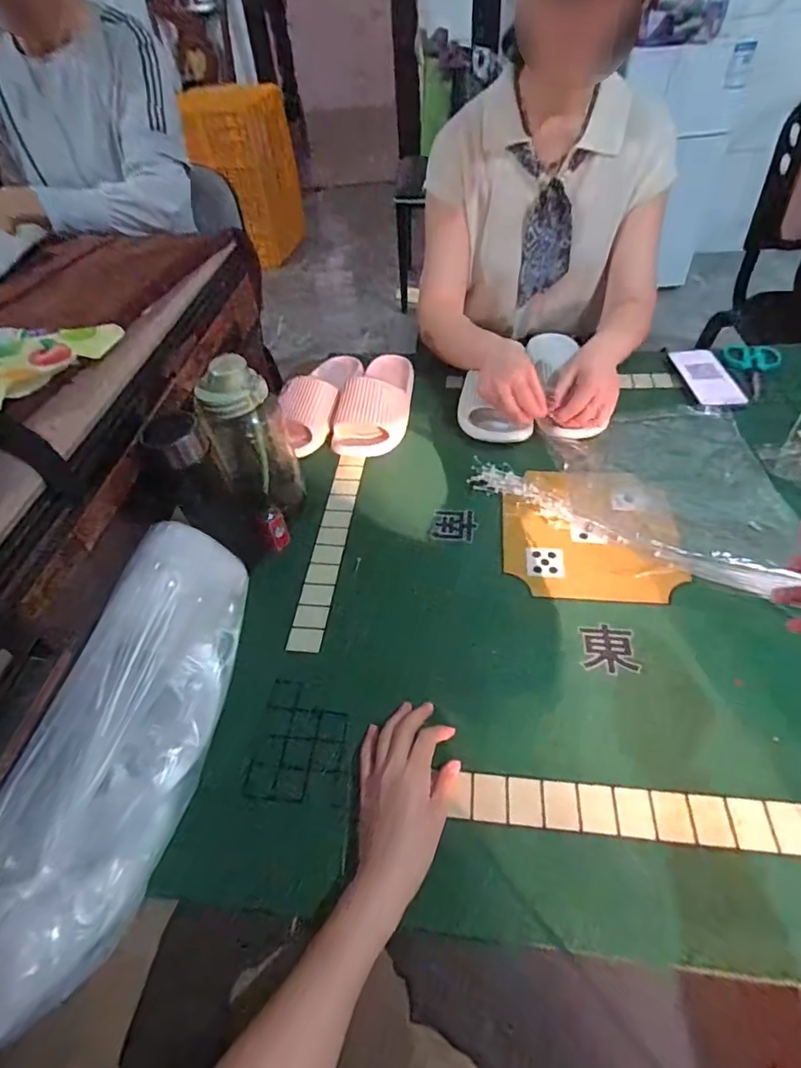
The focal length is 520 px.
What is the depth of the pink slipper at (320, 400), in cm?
86.6
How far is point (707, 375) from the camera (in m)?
0.834
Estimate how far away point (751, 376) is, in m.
0.851
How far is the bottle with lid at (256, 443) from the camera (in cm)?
64.9
